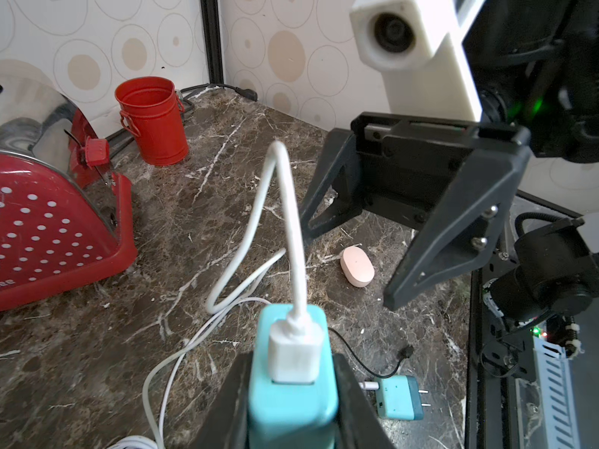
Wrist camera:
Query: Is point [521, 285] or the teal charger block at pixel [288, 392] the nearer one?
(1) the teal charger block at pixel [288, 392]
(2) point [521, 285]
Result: 1
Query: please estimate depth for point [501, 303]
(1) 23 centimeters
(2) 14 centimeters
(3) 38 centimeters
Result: 3
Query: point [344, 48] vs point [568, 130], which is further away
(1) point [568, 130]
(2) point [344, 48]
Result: 2
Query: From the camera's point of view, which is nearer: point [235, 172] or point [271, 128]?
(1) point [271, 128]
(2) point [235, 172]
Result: 2
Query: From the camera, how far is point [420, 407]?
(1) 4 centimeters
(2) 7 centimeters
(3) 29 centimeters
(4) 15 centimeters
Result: 3
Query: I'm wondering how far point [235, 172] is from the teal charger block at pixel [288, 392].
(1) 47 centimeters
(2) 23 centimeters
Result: 1
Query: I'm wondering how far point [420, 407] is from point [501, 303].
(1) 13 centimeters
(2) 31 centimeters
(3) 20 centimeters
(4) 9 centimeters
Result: 3
